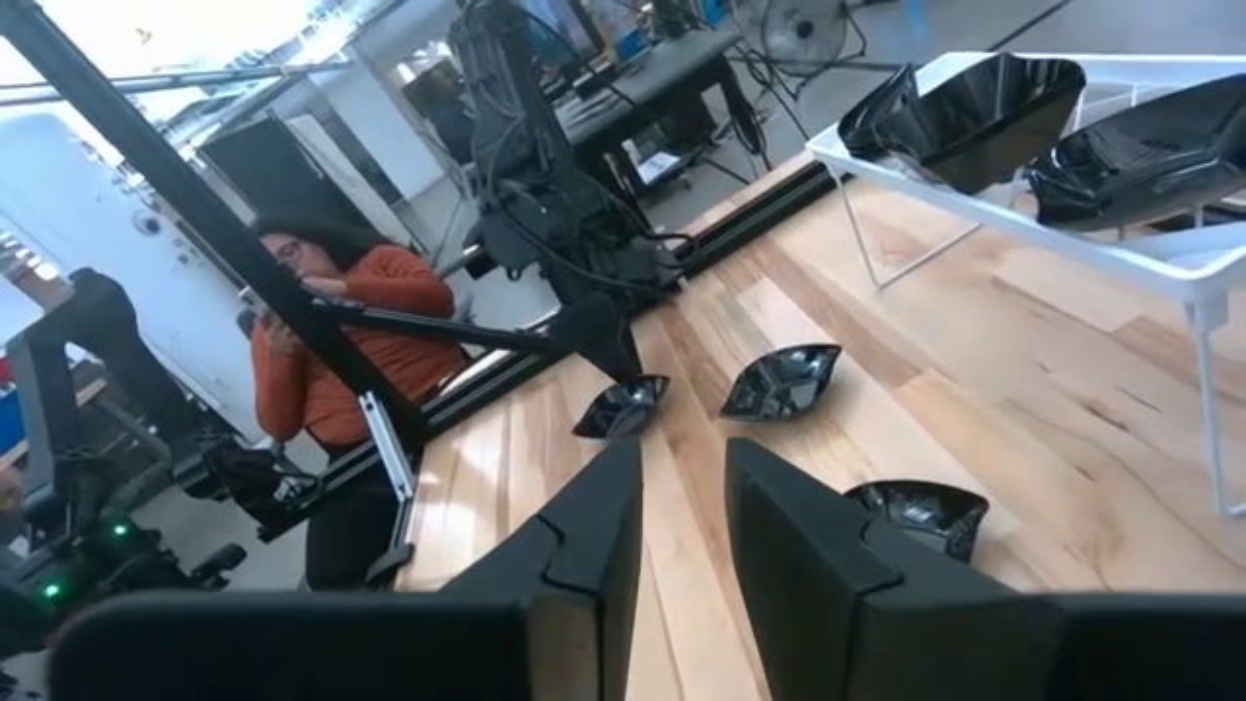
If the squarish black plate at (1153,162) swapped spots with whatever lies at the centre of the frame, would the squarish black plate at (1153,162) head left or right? left
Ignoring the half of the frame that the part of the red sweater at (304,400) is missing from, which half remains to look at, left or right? left
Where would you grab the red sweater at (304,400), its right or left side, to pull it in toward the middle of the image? right
